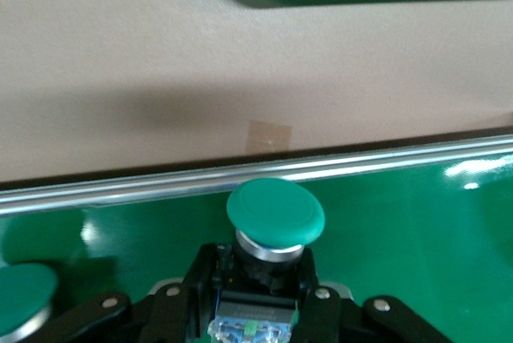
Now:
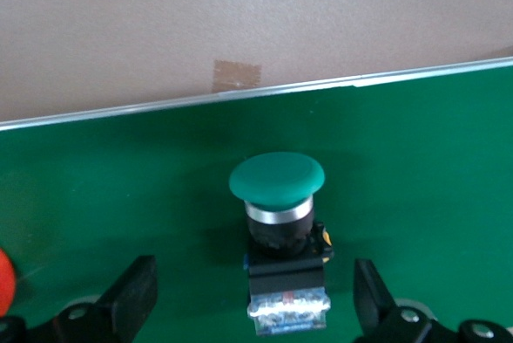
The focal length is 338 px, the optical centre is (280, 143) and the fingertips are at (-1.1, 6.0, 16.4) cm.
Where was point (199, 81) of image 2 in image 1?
[235, 139]
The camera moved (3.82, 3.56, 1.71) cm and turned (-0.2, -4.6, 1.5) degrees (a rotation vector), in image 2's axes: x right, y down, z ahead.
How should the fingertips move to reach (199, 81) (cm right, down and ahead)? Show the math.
In image 1: (235, 139)
Lens distortion: small
Corrected for the turn = (235, 139) rotated by (0.2, 4.6, -1.5) degrees = (262, 139)
Shift in x = 262 - 199 = 63 px
Pixels from centre = 262 - 280 = -18 px
Depth = (focal length × move right - pixels from centre × move ahead) / shift = (338 × 3.82 - (-18) × 1.71) / 63 = (1291.16 - (-30.78)) / 63 = 1321.94 / 63 = 21.0 cm
Right of the camera = (x - centre x) × depth / focal length = (199 - 280) × 21.0 / 338 = -5.0 cm
Down from the camera = (y - centre y) × depth / focal length = (81 - 143) × 21.0 / 338 = -3.9 cm
Offset = (right, down, depth) - fingertips = (-5.0, -3.9, 21.0) - (-1.1, 6.0, 16.4) = (-3.9, -9.9, 4.6) cm
Would the fingertips close on that exact spot? no
